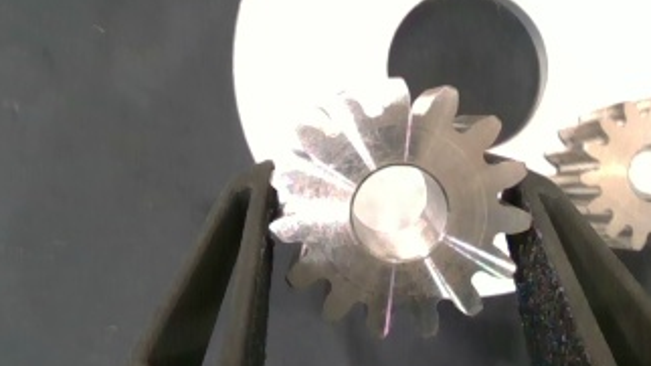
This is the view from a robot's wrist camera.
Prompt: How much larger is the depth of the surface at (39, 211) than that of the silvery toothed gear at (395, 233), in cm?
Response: 8.8

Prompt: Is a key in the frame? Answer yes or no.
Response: no

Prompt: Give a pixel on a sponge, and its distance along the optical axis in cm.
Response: sponge not visible

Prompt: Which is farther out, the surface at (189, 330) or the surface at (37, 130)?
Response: surface at (37, 130)

